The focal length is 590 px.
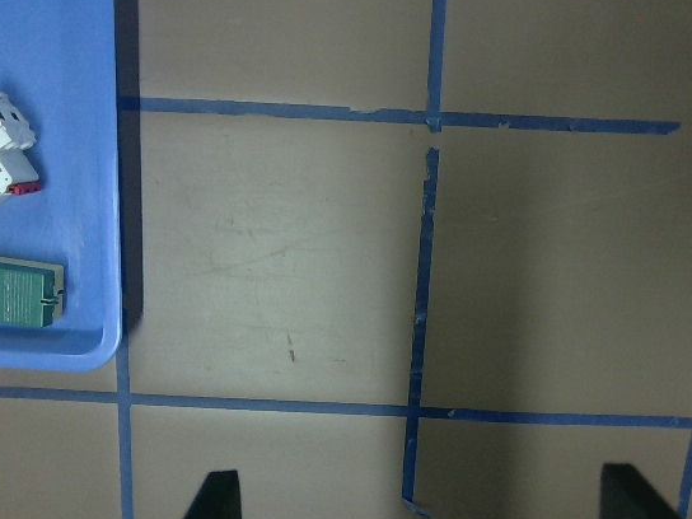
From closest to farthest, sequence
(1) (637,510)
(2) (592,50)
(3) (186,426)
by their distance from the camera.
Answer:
(1) (637,510)
(2) (592,50)
(3) (186,426)

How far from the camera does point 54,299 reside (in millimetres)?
452

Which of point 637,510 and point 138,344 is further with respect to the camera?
point 138,344

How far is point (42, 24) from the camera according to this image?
42.9 centimetres

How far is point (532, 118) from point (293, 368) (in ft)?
0.882

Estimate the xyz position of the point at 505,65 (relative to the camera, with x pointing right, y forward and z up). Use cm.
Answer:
(11.6, 42.5, 14.1)

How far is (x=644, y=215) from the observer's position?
443 millimetres

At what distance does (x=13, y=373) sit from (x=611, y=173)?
499 mm

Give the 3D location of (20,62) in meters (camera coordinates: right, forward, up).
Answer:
(-0.234, 0.435, 0.142)

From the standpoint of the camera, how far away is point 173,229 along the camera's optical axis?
1.508 feet

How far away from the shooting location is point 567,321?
0.463 metres

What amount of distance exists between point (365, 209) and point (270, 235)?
77mm

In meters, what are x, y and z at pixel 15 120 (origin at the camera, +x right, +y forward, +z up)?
(-0.238, 0.435, 0.100)

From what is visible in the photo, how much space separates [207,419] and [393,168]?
0.839 feet

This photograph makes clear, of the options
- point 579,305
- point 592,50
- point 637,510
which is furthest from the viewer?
point 579,305

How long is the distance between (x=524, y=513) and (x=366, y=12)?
428mm

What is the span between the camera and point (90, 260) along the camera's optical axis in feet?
1.516

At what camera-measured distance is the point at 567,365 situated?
47.1cm

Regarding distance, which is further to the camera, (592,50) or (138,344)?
(138,344)

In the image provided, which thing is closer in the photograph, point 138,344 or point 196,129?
point 196,129

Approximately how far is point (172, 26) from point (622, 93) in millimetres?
331

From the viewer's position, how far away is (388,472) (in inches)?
19.55

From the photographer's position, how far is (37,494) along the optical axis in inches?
20.17
